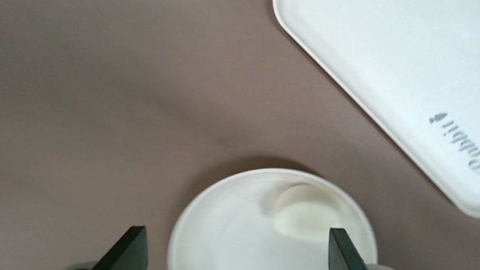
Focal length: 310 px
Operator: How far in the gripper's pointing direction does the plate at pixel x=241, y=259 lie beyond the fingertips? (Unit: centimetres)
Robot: 13.9 centimetres
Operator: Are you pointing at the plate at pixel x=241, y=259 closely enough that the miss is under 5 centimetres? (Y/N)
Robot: N
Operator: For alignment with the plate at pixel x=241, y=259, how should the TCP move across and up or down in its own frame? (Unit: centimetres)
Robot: left: 0.6 centimetres, down: 8.1 centimetres
